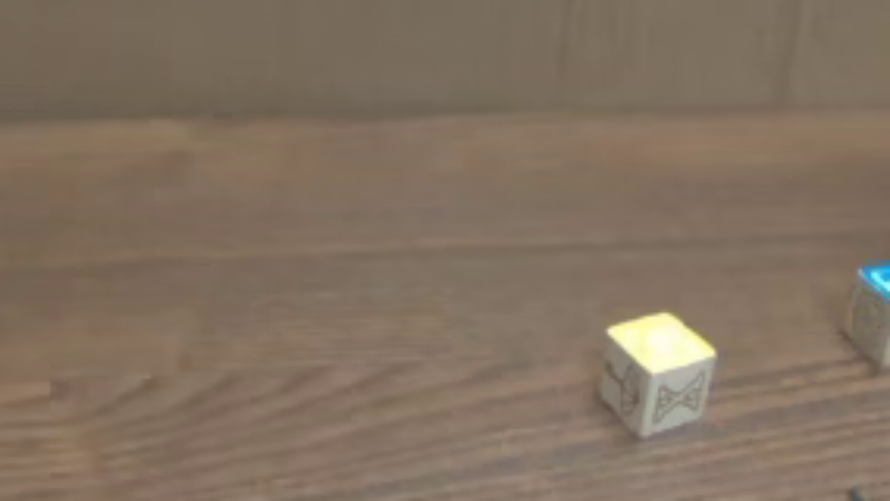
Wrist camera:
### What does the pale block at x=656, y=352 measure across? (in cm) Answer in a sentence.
The breadth of the pale block at x=656, y=352 is about 4.5 centimetres.

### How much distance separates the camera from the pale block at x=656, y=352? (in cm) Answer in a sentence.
The z-distance from the camera to the pale block at x=656, y=352 is 36.8 centimetres.

